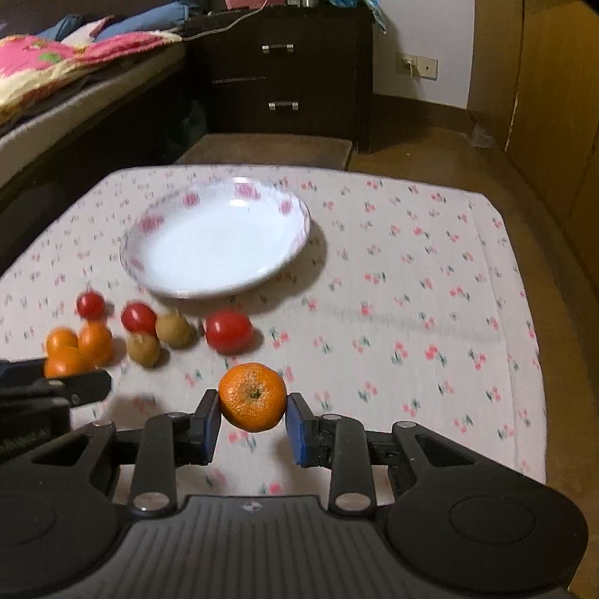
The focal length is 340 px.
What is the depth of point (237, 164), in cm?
49.5
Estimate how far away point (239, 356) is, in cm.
26.7
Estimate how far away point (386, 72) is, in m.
1.043
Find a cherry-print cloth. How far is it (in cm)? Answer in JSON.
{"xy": [400, 314], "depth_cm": 26.9}
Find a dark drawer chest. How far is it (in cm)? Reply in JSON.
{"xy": [288, 69], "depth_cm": 83.6}
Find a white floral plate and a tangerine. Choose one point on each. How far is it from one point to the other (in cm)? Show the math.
White floral plate: pixel (219, 237), depth ≈ 35.3 cm
Tangerine: pixel (252, 391), depth ≈ 14.3 cm
Gap across the image ≈ 12.2 cm
Depth gap = 35.3 − 14.3 = 21.0 cm
Straight-line distance = √(gap across the image² + depth gap²) = √(12.2² + 21.0²) = 24.3 cm
